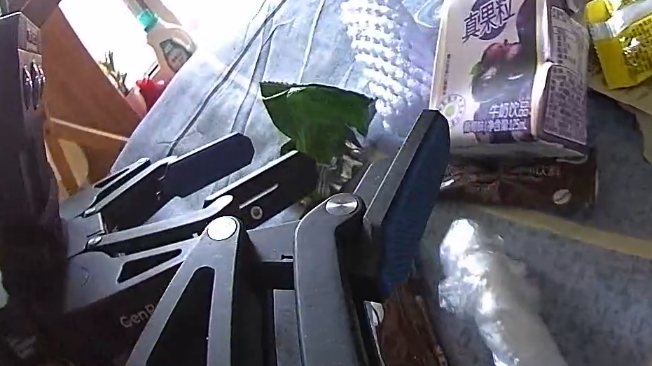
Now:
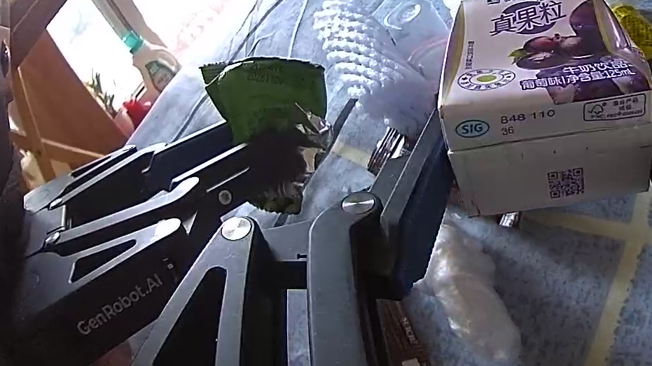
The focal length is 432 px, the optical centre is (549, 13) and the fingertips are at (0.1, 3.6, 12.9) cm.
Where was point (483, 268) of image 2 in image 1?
[528, 293]
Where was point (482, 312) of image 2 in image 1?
[530, 348]
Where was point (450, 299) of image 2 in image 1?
[496, 334]
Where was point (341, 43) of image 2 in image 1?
[367, 39]
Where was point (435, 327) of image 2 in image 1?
[471, 356]
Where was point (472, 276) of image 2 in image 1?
[518, 307]
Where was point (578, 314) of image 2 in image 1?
[631, 345]
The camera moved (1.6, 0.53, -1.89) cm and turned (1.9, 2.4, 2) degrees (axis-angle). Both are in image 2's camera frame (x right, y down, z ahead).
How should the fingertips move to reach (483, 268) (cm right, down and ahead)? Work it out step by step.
Match in image 1: (528, 293)
Lens distortion: too large to triangulate
Depth ≈ 13.4 cm
Right of the camera ≈ -2.3 cm
Down from the camera ≈ 9.1 cm
From the fingertips = (right, down, depth) - fingertips = (-2.3, 9.1, 13.4) - (0.1, 3.6, 12.9) = (-2.4, 5.5, 0.5) cm
Between the fingers? no
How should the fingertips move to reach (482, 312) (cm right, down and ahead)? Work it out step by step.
Match in image 1: (530, 348)
Lens distortion: too large to triangulate
Depth ≈ 11.4 cm
Right of the camera ≈ -2.2 cm
Down from the camera ≈ 9.7 cm
From the fingertips = (right, down, depth) - fingertips = (-2.2, 9.7, 11.4) - (0.1, 3.6, 12.9) = (-2.3, 6.1, -1.5) cm
Between the fingers? no
